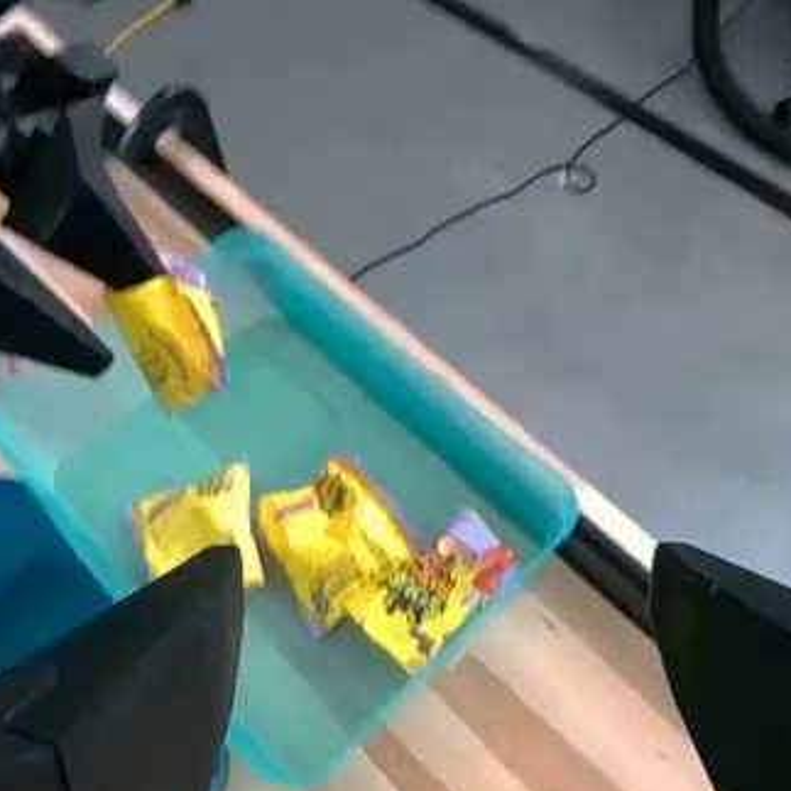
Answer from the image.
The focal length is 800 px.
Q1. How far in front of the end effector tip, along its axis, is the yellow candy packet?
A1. About 0.193 m.

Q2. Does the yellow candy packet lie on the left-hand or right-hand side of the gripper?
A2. Left.

